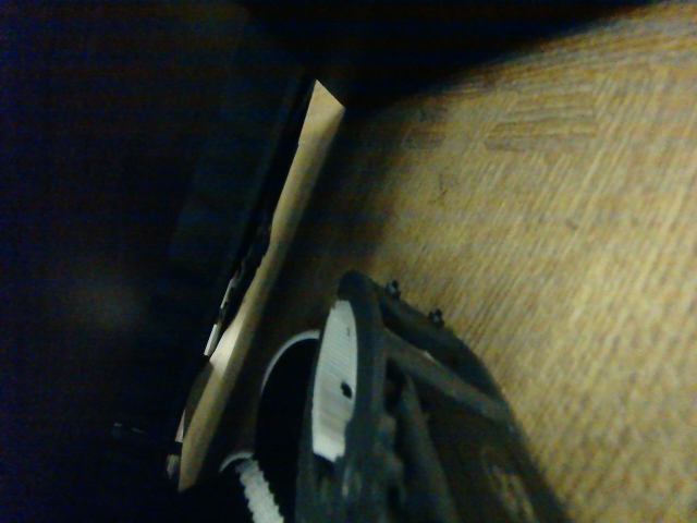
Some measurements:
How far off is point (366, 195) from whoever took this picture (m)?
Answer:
around 0.163 meters
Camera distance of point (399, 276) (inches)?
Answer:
around 4.5 inches
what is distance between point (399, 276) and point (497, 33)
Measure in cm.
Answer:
around 8.7 centimeters
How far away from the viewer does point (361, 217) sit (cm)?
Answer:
around 16.0 centimeters
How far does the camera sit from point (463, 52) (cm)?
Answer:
around 12.6 centimeters
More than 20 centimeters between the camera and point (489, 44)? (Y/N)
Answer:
N
